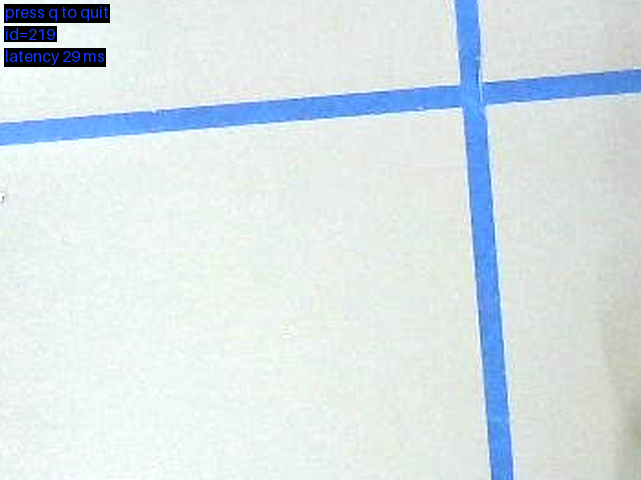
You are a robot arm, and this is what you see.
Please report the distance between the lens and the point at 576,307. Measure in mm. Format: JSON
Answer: {"result_mm": 369}
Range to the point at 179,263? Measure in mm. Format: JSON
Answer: {"result_mm": 393}
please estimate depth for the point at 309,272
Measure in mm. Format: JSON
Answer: {"result_mm": 385}
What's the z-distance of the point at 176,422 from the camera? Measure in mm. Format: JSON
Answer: {"result_mm": 391}
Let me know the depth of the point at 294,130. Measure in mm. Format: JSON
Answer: {"result_mm": 388}
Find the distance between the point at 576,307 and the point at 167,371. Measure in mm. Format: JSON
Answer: {"result_mm": 177}
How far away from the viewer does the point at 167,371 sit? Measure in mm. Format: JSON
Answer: {"result_mm": 392}
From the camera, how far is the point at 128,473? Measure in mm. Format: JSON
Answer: {"result_mm": 393}
